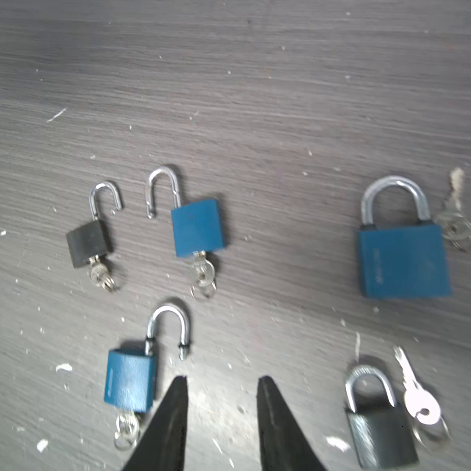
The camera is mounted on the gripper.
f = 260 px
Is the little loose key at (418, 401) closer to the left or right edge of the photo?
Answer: Right
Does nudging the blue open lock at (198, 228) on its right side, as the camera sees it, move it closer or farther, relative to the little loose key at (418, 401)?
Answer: Farther
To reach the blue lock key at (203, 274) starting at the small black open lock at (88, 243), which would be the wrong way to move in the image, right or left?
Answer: Left
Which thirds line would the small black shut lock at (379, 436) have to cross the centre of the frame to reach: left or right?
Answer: Left
